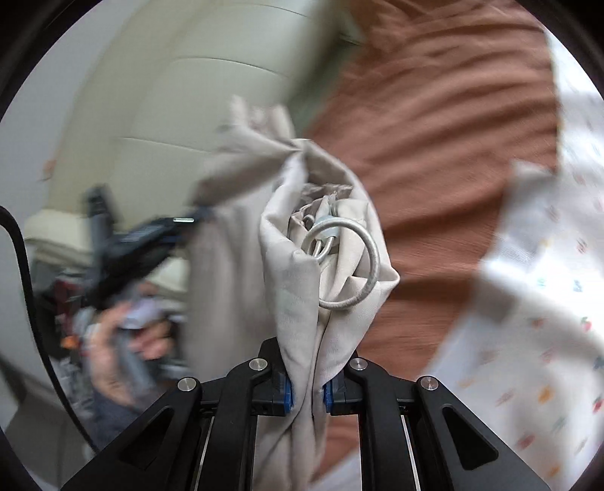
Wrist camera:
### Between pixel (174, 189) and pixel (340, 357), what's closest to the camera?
Pixel (340, 357) is nearer the lens.

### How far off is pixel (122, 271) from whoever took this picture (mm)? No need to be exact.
That's 167 mm.

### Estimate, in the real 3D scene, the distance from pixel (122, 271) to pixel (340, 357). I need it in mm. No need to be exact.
Best guess: 202 mm.

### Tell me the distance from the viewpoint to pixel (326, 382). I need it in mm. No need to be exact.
82 mm or so.

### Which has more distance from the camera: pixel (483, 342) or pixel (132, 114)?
Pixel (132, 114) lies farther out.

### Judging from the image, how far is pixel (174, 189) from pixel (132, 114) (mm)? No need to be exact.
Close to 241 mm.

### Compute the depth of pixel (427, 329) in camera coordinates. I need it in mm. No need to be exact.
Roughly 100 mm from the viewpoint.

